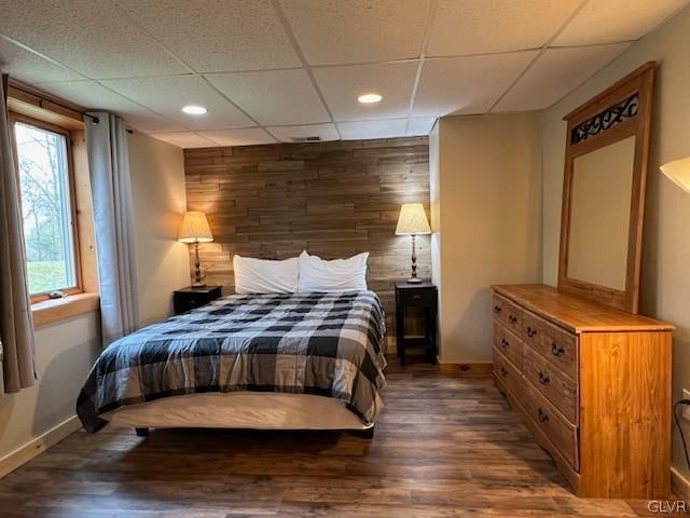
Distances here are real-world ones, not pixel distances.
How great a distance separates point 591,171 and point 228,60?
2.31 metres

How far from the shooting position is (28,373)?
2.17 m

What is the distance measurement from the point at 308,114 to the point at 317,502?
267 cm

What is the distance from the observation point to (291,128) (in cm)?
354

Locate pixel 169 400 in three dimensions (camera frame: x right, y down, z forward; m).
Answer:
(-1.03, 0.83, 2.26)

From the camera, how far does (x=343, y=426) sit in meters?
2.21

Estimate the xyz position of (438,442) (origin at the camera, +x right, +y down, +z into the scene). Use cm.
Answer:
(57, 112, 233)

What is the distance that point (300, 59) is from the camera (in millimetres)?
2137

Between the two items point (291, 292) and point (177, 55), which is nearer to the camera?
point (177, 55)

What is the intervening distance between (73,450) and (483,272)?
3.28 metres

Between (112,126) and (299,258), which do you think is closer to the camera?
(112,126)

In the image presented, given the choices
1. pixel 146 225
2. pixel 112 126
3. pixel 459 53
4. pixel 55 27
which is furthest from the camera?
pixel 146 225

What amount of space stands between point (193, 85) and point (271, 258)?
213 cm

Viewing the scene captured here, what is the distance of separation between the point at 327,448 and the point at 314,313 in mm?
950

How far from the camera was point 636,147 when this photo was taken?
2004 mm

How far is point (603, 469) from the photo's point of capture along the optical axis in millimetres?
1808

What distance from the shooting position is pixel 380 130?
3.69 meters

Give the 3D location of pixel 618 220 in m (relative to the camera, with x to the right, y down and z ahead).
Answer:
(1.54, -0.22, 2.17)

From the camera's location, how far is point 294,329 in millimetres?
2436

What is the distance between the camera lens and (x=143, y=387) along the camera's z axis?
2.19 m

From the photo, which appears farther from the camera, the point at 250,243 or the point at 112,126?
the point at 250,243

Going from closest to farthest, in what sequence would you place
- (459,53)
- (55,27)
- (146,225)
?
(55,27)
(459,53)
(146,225)

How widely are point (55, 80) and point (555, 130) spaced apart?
349 centimetres
